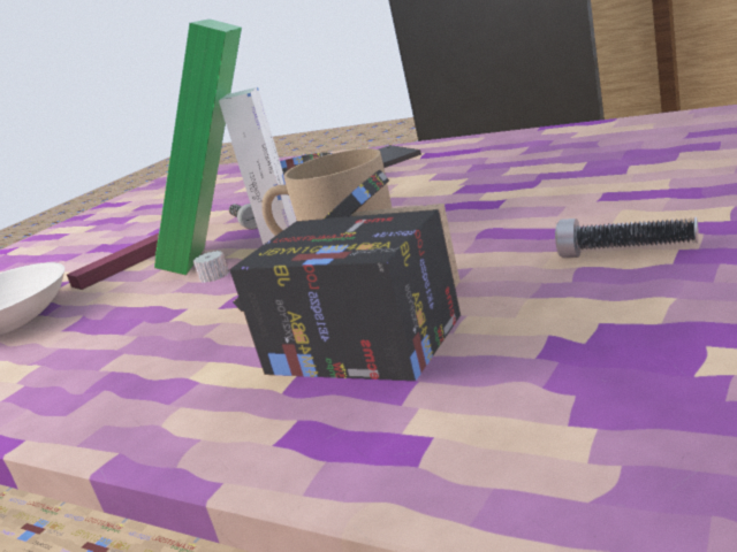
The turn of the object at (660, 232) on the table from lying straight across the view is 25°.
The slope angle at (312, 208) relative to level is 89°.
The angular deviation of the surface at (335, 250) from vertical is 90°.
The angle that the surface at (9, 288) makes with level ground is 46°.
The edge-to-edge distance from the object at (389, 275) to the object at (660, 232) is 101 millimeters.
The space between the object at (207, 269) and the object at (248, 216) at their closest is 119 millimeters.
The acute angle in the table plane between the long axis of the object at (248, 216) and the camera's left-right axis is 60°.
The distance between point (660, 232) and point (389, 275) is 231 millimeters.
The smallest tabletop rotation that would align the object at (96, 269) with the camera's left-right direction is 47°.
